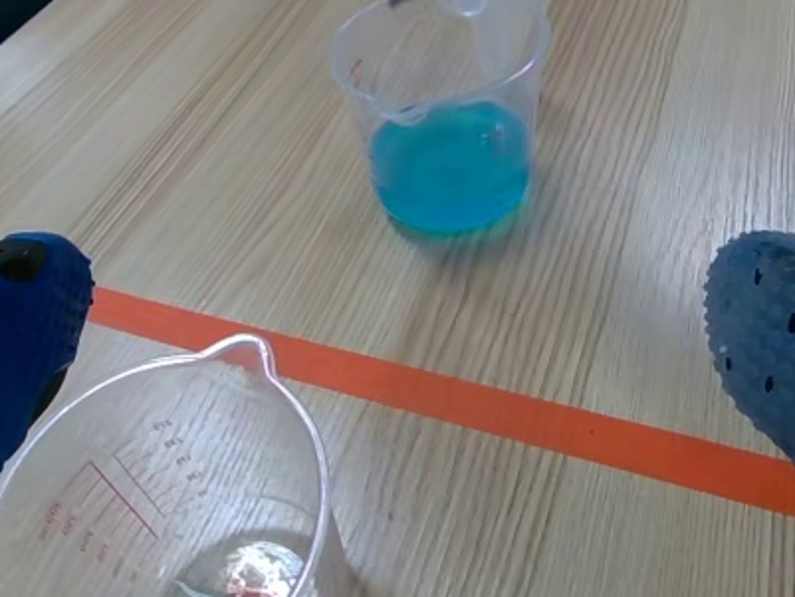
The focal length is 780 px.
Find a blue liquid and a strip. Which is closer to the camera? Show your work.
Blue liquid: at (453, 173), depth ≈ 33.6 cm
Strip: at (684, 461), depth ≈ 26.8 cm
Comparison: 26.8 < 33.6
Answer: strip
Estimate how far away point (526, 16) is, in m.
0.340
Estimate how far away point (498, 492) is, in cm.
27.4
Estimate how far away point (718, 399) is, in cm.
28.2
